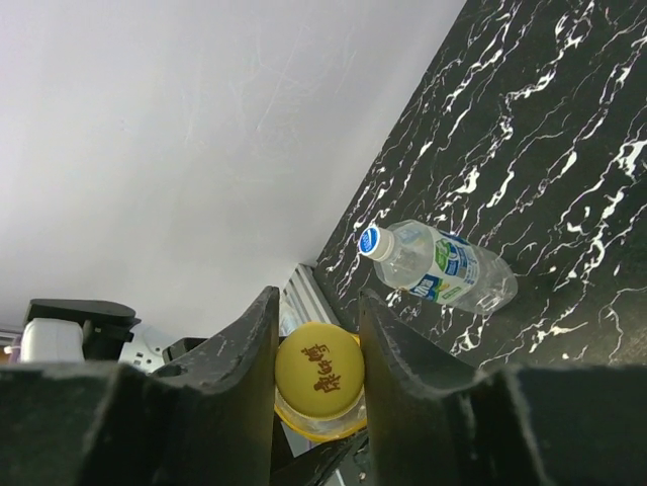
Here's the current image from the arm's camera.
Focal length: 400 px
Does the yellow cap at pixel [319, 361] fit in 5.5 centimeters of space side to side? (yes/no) yes
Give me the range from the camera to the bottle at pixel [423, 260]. 36.7 centimeters
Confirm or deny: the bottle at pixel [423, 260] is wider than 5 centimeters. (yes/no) yes
